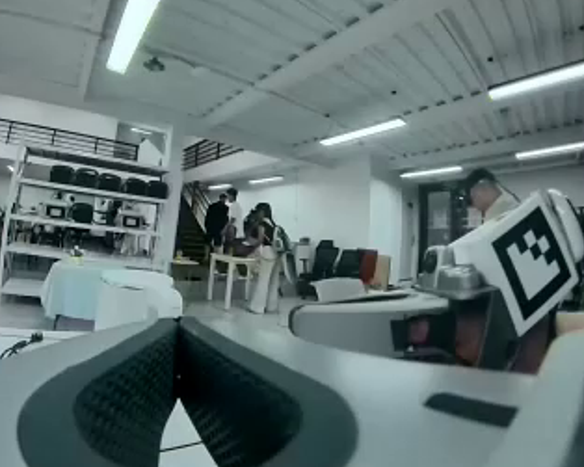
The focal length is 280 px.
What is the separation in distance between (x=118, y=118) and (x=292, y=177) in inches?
138.65

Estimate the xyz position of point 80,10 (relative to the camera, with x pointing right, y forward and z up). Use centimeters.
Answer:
(-155.7, 137.4, 184.2)

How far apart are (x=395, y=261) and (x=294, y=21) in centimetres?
484.2

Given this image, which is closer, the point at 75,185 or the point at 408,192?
the point at 75,185

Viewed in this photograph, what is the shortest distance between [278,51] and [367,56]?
877 millimetres

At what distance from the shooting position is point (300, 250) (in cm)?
556.5

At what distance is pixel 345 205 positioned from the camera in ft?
17.49

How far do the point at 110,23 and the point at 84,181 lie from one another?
1.77 m

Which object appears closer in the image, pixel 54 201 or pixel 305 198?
pixel 54 201

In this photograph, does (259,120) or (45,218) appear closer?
(45,218)

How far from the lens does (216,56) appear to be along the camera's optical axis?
2406 mm

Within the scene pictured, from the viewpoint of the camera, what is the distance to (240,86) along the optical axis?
3.05m

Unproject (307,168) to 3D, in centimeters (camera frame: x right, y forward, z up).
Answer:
(33.9, 557.2, 124.9)

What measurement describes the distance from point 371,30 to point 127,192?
2971mm

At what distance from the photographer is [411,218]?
6090 mm

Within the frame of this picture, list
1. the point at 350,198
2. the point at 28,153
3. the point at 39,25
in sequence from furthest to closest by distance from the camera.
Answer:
the point at 350,198 > the point at 28,153 > the point at 39,25

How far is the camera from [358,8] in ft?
6.22

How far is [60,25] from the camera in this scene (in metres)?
1.42

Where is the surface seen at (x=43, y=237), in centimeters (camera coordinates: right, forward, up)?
(-356.1, 304.6, -19.2)

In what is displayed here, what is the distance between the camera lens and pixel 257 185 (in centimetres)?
589.3

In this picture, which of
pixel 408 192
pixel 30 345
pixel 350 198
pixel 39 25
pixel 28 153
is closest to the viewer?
pixel 30 345

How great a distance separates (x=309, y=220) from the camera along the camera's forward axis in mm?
5527

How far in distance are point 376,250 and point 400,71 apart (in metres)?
3.21
